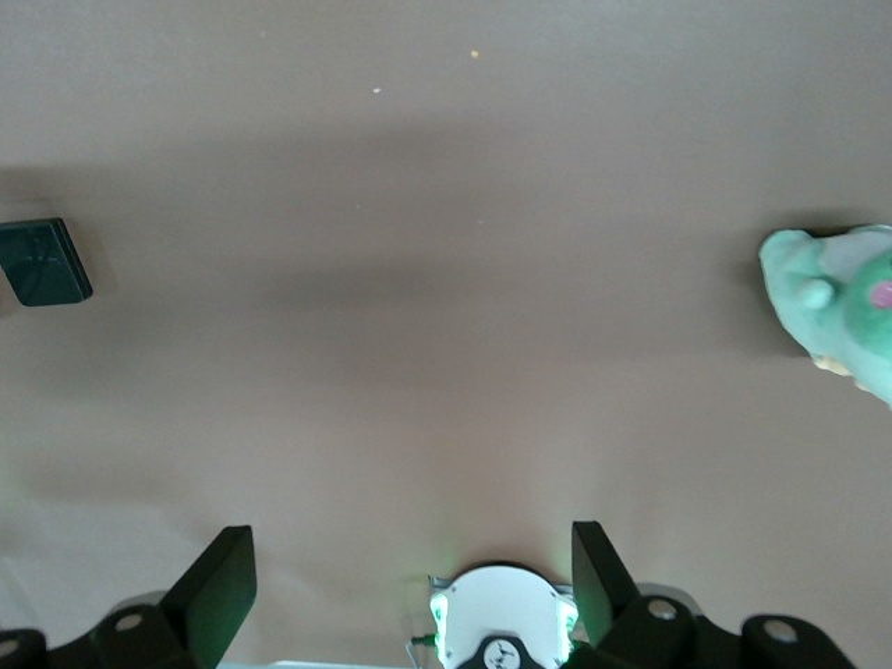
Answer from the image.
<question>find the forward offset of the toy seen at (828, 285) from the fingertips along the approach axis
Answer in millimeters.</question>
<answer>224 mm.</answer>
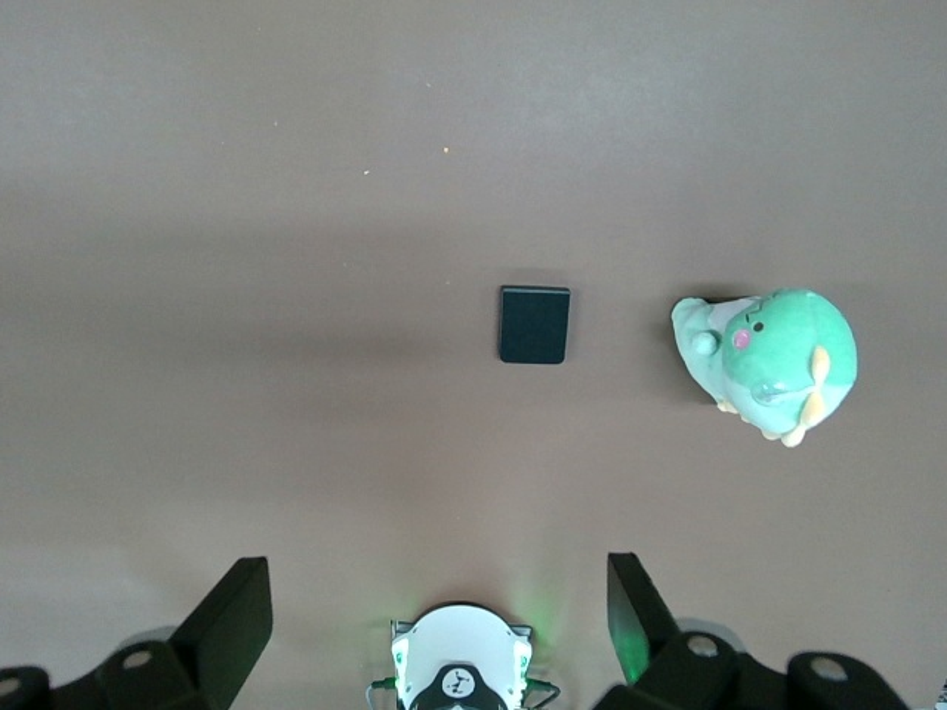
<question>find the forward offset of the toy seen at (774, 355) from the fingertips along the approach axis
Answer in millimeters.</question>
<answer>295 mm.</answer>
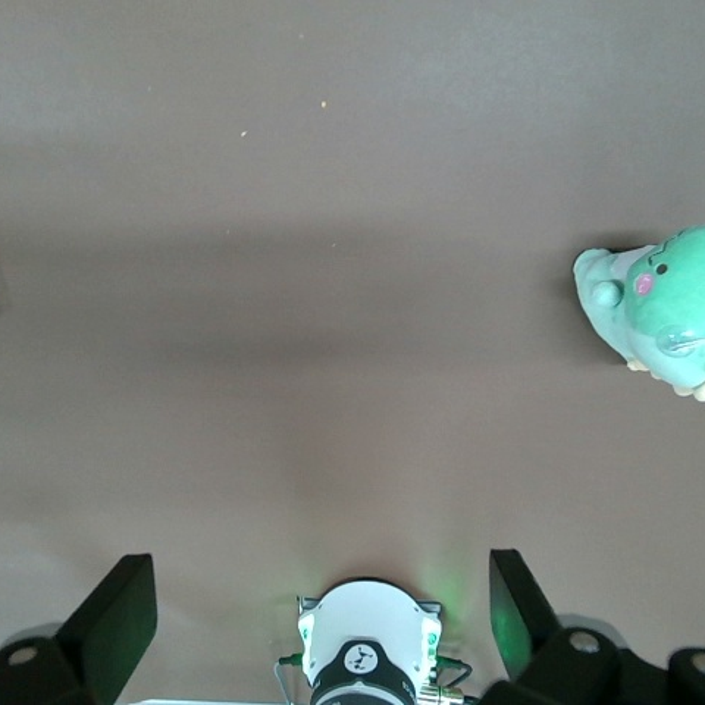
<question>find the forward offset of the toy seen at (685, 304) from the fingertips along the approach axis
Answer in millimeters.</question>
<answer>250 mm.</answer>
